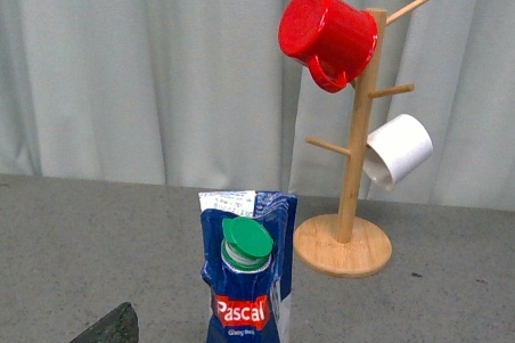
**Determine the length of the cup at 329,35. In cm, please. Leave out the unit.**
9.3

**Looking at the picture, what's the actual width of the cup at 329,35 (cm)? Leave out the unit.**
6.4

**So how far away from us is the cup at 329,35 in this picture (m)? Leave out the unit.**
0.402

